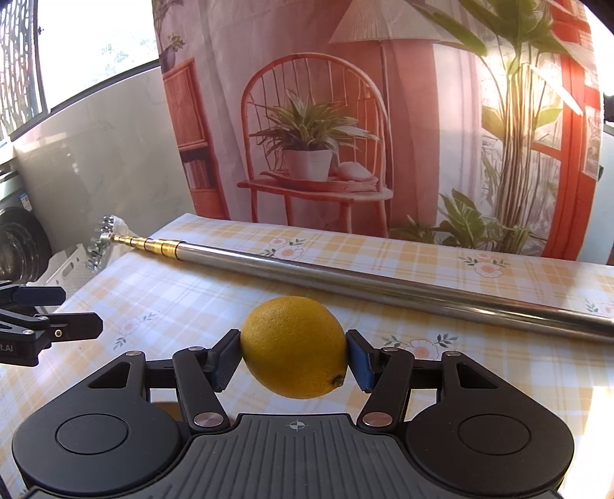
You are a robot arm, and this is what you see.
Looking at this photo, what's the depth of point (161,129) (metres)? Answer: 1.054 m
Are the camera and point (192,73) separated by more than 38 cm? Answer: yes
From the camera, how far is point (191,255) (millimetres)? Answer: 394 mm
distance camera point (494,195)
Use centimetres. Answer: 49.1 cm
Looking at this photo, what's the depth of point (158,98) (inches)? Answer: 38.3 in
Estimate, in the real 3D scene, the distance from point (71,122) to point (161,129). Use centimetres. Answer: 47.6 cm
